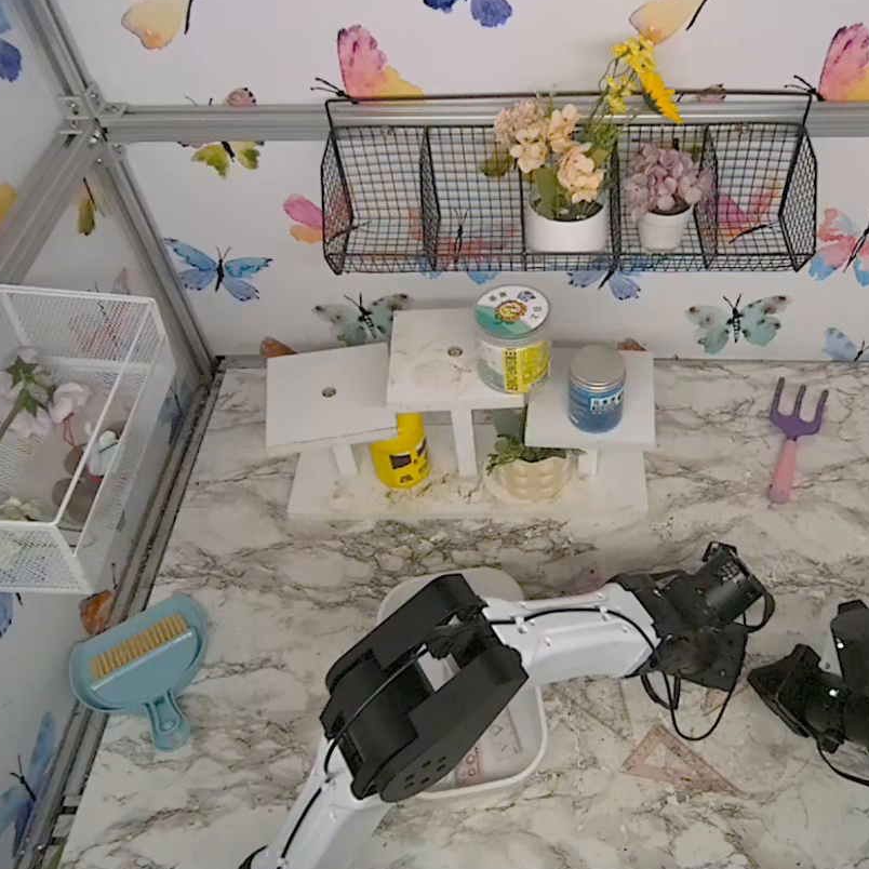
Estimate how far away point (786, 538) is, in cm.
104.6
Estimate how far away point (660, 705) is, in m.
0.771
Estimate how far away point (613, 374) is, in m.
0.894
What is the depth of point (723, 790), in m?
0.845
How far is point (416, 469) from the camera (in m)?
1.043
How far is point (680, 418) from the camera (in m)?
1.172
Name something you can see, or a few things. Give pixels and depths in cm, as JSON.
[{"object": "pink small triangle ruler", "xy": [705, 775], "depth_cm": 85.6}, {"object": "blue can", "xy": [597, 373], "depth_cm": 89.8}, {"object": "purple garden fork", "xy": [794, 425], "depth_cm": 116.4}, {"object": "white stepped display stand", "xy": [403, 423], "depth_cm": 97.9}, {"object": "yellow bottle", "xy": [402, 460], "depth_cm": 101.6}, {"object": "clear triangle ruler", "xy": [606, 698], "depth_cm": 90.8}]
